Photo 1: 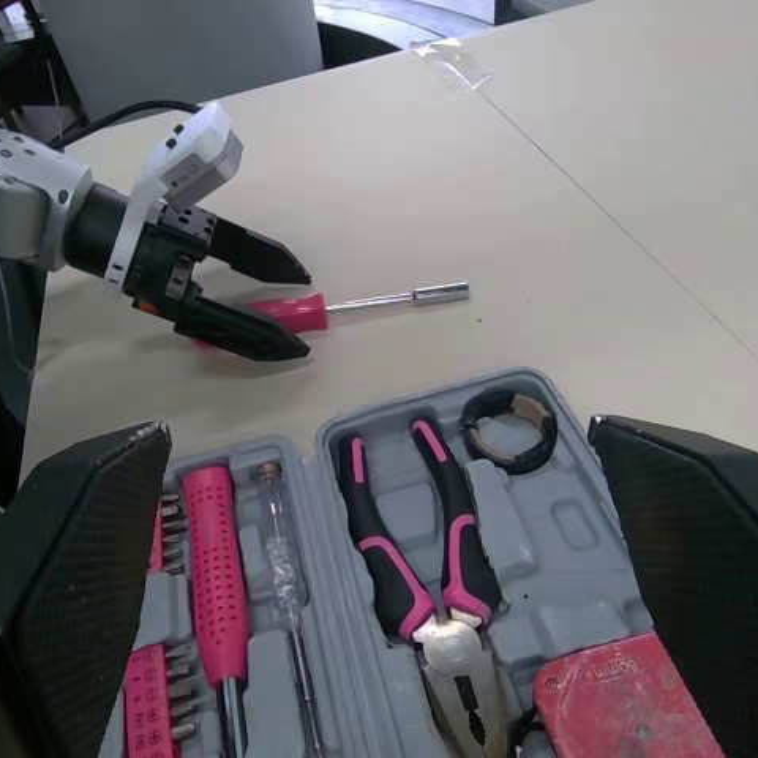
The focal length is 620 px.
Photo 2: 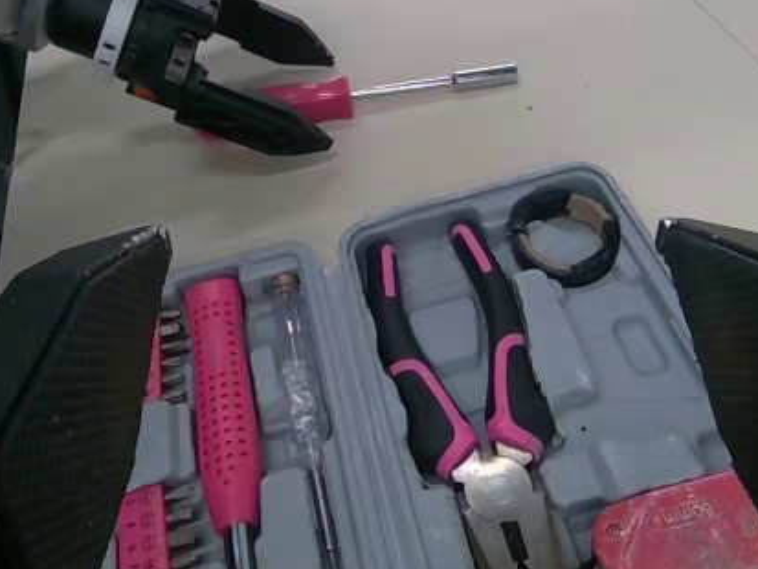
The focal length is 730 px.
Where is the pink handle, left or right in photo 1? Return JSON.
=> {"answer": "left"}
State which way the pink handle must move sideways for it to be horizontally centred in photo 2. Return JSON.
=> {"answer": "right"}
